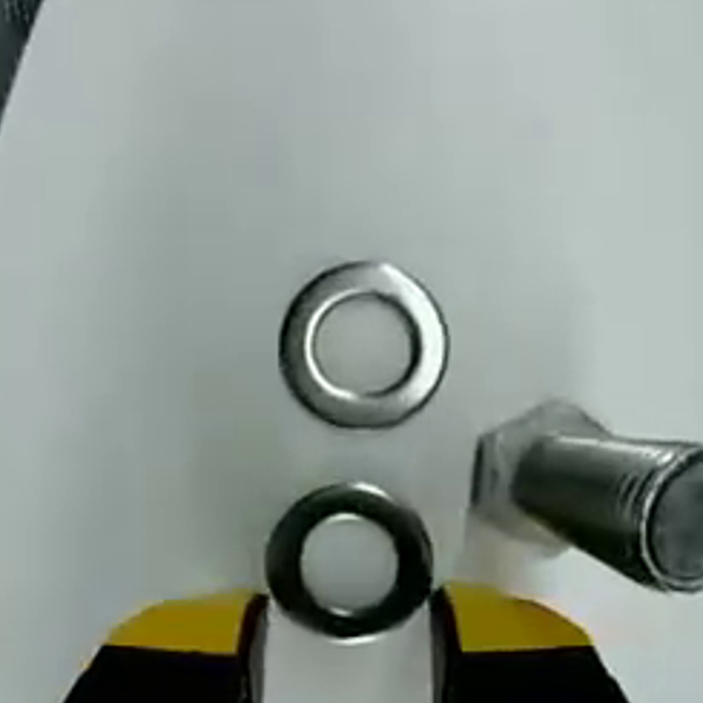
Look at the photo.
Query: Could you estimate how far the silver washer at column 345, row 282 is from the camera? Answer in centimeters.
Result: 13.6 centimeters
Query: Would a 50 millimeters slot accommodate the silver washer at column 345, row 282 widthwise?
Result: yes
